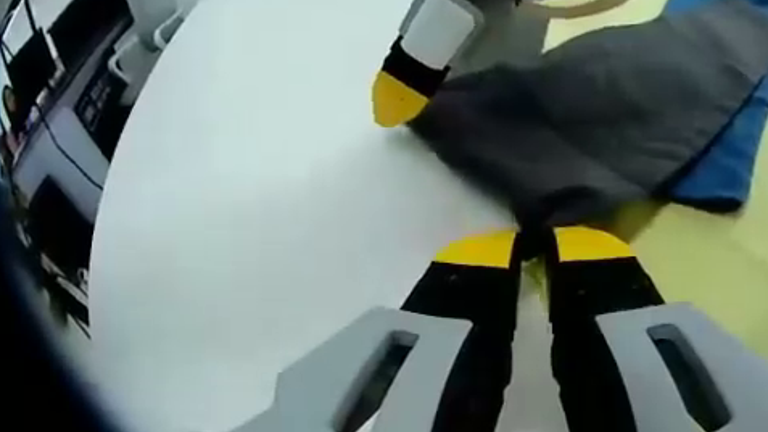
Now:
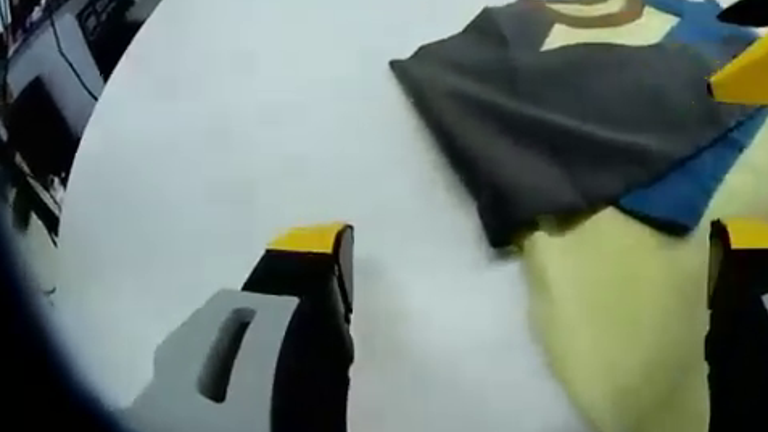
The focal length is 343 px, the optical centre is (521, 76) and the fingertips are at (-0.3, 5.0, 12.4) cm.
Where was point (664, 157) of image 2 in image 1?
[699, 130]
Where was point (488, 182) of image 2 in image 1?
[526, 194]
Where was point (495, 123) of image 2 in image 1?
[517, 134]
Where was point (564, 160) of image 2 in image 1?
[596, 158]
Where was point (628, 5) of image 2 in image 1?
out of view
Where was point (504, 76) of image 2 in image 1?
[514, 85]
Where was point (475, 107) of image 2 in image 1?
[493, 122]
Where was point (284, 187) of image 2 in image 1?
[310, 244]
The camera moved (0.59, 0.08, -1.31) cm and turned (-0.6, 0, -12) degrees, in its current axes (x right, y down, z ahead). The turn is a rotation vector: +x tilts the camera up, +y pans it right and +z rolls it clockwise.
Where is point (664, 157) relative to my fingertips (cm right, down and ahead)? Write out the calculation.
Match in image 1: (699, 130)
Lens distortion: too large to triangulate
Depth ≈ 18.0 cm
Right of the camera ≈ 8.1 cm
Down from the camera ≈ 4.6 cm
From the fingertips = (right, down, depth) - fingertips = (8.1, 4.6, 18.0) - (-0.3, 5.0, 12.4) = (8.4, -0.4, 5.6) cm
Between the fingers? no
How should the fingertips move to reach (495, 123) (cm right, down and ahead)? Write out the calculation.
Match in image 1: (517, 134)
Lens distortion: small
Without the rotation = (517, 134) rotated by (0.6, 0, 12) degrees = (505, 128)
Shift in x = 505 - 495 = 10 px
Pixels from centre = 505 - 521 = -16 px
Depth = (focal length × move right - pixels from centre × move ahead) / shift = (343 × 0.59 - (-16) × (-1.31)) / 10 = (202.37 - 20.96) / 10 = 181.41 / 10 = 18.1 cm
Right of the camera = (x - centre x) × depth / focal length = (495 - 521) × 18.1 / 343 = -1.4 cm
Down from the camera = (y - centre y) × depth / focal length = (123 - 76) × 18.1 / 343 = 2.5 cm
From the fingertips = (right, down, depth) - fingertips = (-1.4, 2.5, 18.1) - (-0.3, 5.0, 12.4) = (-1.1, -2.5, 5.7) cm
Between the fingers? no
